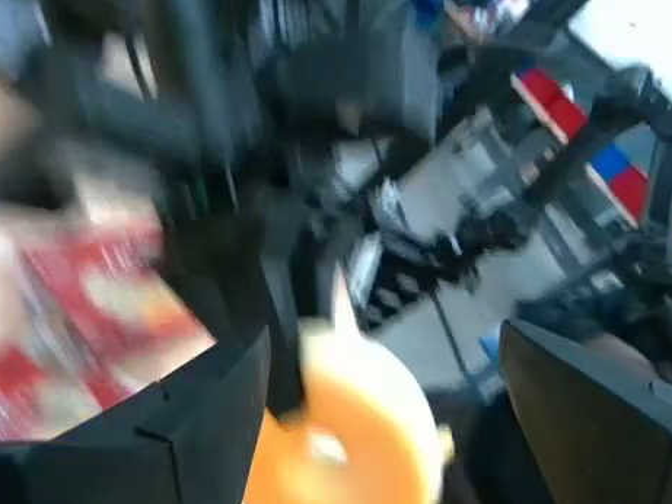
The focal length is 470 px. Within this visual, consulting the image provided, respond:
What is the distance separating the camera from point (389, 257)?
691 millimetres

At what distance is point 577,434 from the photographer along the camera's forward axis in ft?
0.252

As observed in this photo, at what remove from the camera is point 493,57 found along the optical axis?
0.494m

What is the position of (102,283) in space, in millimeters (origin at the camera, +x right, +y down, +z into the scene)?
(-165, 22, 333)

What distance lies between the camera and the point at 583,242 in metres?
3.859

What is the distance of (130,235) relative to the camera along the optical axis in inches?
15.03

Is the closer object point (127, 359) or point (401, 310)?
point (127, 359)

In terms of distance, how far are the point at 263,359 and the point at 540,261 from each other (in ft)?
15.370

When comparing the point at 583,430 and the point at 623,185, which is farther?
the point at 623,185

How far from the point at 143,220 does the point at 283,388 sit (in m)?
0.300

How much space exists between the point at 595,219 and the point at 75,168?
4297 mm

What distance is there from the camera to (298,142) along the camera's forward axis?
17.9cm

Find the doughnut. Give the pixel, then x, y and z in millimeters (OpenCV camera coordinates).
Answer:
[330, 449], at (-2, 68, 162)

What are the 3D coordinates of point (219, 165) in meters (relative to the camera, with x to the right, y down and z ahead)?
(-0.037, -0.027, 0.149)

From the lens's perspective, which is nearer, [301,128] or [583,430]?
[583,430]

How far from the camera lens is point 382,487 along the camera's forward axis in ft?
0.510

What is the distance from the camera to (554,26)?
474 millimetres

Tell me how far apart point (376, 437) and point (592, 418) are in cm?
9.0
